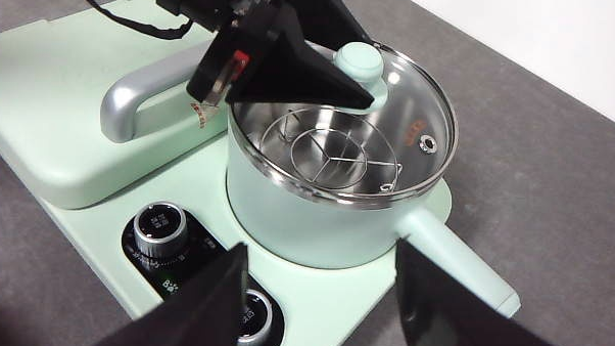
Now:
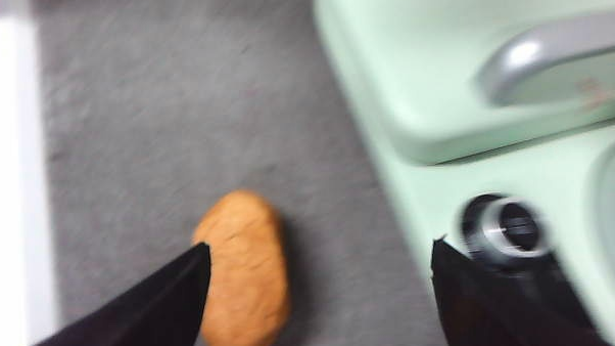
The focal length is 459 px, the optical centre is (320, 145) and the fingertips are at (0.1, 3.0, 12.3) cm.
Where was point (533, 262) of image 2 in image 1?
[183, 241]
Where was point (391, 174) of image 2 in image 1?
[60, 226]
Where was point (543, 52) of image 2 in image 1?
[135, 90]
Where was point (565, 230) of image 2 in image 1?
[210, 212]
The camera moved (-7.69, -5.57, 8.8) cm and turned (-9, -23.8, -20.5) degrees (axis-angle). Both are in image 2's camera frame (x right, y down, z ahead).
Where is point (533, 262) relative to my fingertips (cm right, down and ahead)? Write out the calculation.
In image 1: (183, 241)
Lens distortion: small
Without the rotation = (183, 241) rotated by (9, 23.8, 20.5) degrees = (364, 148)
Parallax in x = 364 − 533 = -169 px
Pixels from centre = 364 − 320 = 44 px
Depth = (focal length × move right − pixels from centre × move ahead) / parallax = (459 × (-7.69) − 44 × 8.8) / (-169) = (-3529.71 − 387.2) / (-169) = -3916.91 / (-169) = 23.2 cm
Right of the camera = (x − centre x) × depth / focal length = (533 − 320) × 23.2 / 459 = 10.8 cm
Down from the camera = (y − centre y) × depth / focal length = (262 − 145) × 23.2 / 459 = 5.9 cm
Offset = (right, down, depth) − fingertips = (10.8, 5.9, 23.2) − (0.1, 3.0, 12.3) = (10.7, 2.9, 10.9) cm
Would the fingertips close on that exact spot? no
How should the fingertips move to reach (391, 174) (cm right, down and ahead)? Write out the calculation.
In image 1: (60, 226)
Lens distortion: small
Without the rotation = (60, 226) rotated by (9, 23.8, 20.5) degrees = (273, 96)
Parallax in x = 273 − 391 = -118 px
Pixels from centre = 273 − 320 = -47 px
Depth = (focal length × move right − pixels from centre × move ahead) / parallax = (459 × (-7.69) − (-47) × 8.8) / (-118) = (-3529.71 − (-413.6)) / (-118) = -3116.11 / (-118) = 26.4 cm
Right of the camera = (x − centre x) × depth / focal length = (391 − 320) × 26.4 / 459 = 4.1 cm
Down from the camera = (y − centre y) × depth / focal length = (174 − 145) × 26.4 / 459 = 1.7 cm
Offset = (right, down, depth) − fingertips = (4.1, 1.7, 26.4) − (0.1, 3.0, 12.3) = (4.0, -1.3, 14.1) cm
Would the fingertips close on that exact spot? no
